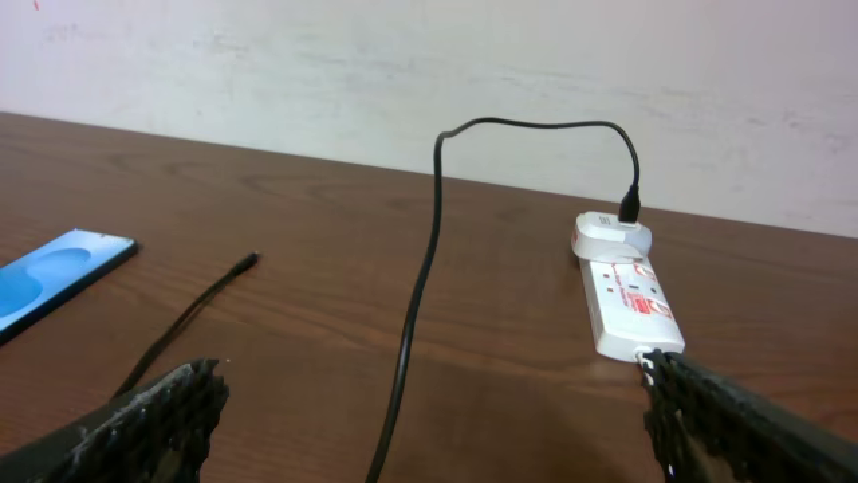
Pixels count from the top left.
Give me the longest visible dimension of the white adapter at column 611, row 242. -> It measures roughly 70 mm.
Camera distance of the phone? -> Its depth is about 354 mm.
